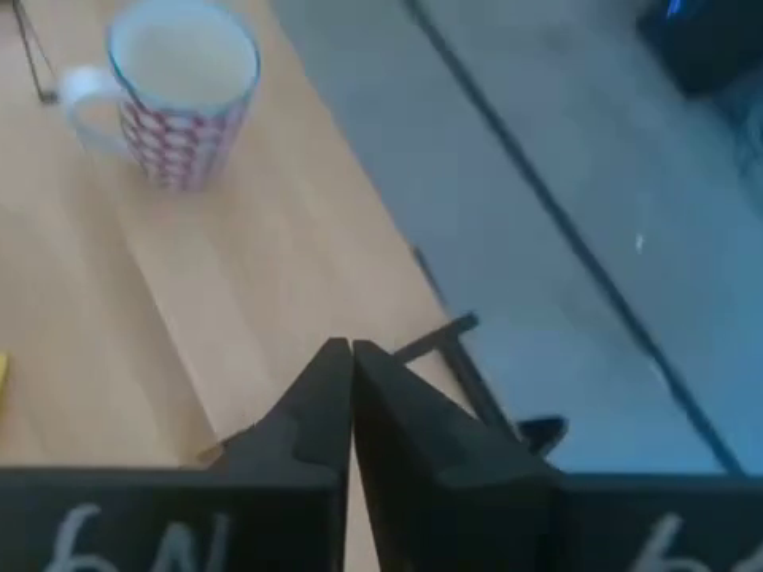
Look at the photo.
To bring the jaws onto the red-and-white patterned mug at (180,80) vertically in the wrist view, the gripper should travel 6.1 cm up.
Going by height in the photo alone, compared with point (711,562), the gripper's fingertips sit higher.
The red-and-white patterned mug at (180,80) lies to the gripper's left.
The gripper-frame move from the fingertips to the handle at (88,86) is 12.9 cm left, 5.8 cm up and 20.5 cm forward.
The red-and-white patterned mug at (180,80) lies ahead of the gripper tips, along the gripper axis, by 22.0 cm.
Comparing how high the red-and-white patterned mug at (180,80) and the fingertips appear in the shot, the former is higher.
